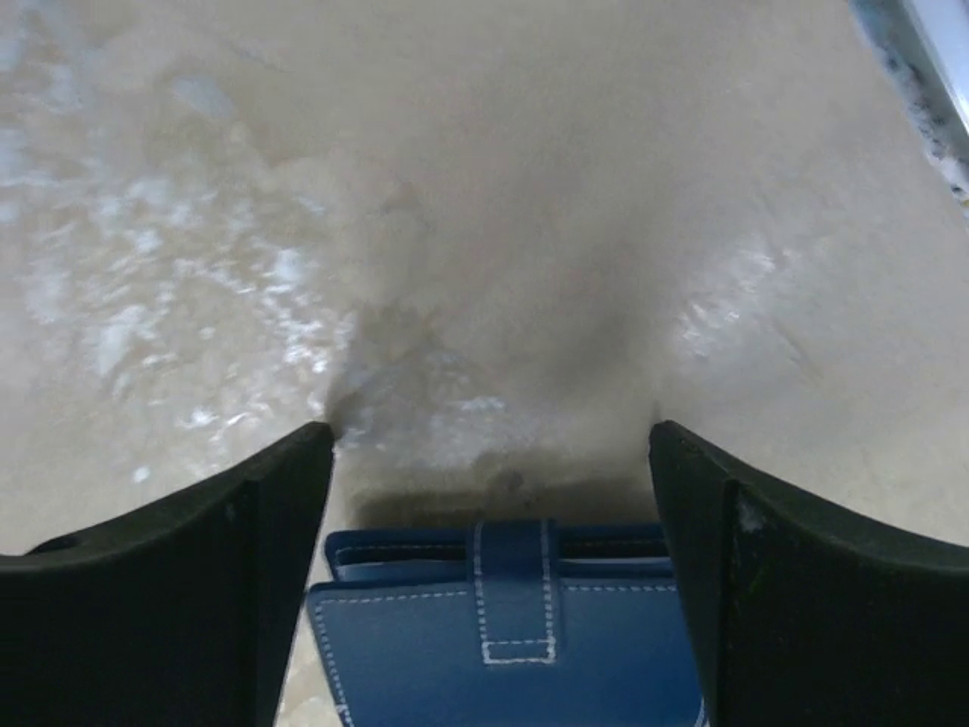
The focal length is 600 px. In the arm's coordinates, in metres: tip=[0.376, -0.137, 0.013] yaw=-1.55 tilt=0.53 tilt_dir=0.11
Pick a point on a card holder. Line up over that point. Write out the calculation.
Card holder: at (507, 644)
Where the gripper would land: (490, 429)
Offset right in the image ~ 0.005 m
Offset up in the image ~ -0.048 m
Image right, in the arm's axes = (cos(yaw), sin(yaw)) = (cos(-1.55), sin(-1.55)) = (0.021, -1.000)
Image up, in the arm's axes = (-sin(yaw), cos(yaw)) = (1.000, 0.021)
Move = offset right * image right + offset up * image up = 0.005 * (0.021, -1.000) + (-0.048) * (1.000, 0.021) = (-0.048, -0.006) m
Goal = tip + move = (0.376, -0.137) + (-0.048, -0.006) = (0.328, -0.143) m
Length of the move = sqrt((-0.048)**2 + (-0.006)**2) = 0.048 m
Already lined up (within 0.02 m)? 0.048 >= 0.02, so no
